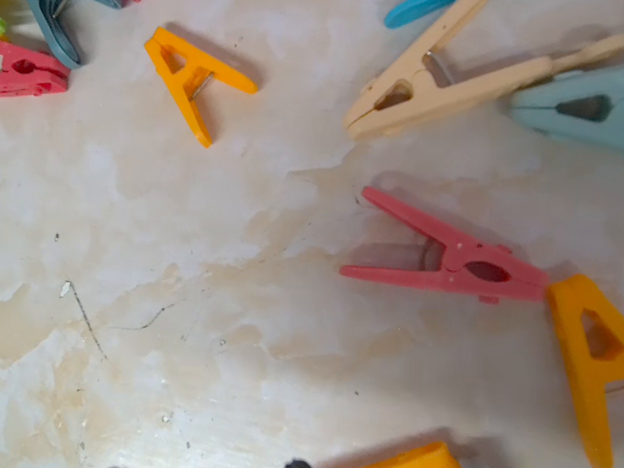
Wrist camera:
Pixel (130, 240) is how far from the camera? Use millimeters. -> 182 mm
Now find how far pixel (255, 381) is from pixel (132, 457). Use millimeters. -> 60 mm
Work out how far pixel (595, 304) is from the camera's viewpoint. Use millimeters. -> 157 mm
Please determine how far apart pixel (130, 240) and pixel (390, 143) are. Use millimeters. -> 107 mm
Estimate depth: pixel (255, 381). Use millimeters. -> 173 mm
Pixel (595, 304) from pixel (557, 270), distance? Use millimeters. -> 14 mm
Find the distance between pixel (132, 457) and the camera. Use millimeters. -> 176 mm
